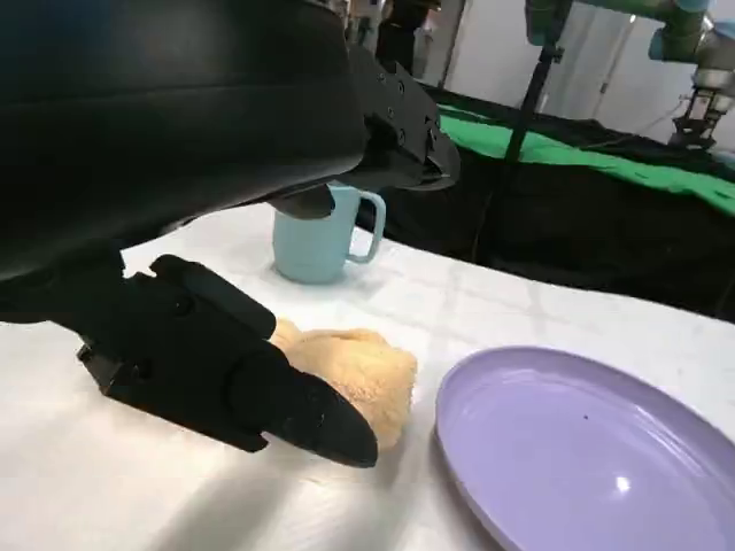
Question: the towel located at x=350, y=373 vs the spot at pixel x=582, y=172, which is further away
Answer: The spot at pixel x=582, y=172.

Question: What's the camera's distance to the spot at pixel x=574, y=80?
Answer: Around 168.8 cm.

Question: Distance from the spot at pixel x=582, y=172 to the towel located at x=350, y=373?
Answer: Around 74.0 cm.

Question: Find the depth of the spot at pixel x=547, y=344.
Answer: Around 40.8 cm.

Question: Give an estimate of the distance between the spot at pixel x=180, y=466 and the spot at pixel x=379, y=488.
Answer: Around 10.3 cm.

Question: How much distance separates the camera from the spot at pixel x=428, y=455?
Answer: Around 26.6 cm.

